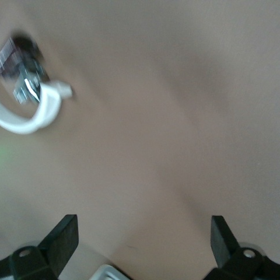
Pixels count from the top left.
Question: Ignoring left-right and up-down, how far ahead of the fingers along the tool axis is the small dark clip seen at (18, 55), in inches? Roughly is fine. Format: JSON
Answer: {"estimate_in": 4}

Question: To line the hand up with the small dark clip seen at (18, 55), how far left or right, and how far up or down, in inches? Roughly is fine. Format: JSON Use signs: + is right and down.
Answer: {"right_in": -6, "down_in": -6}

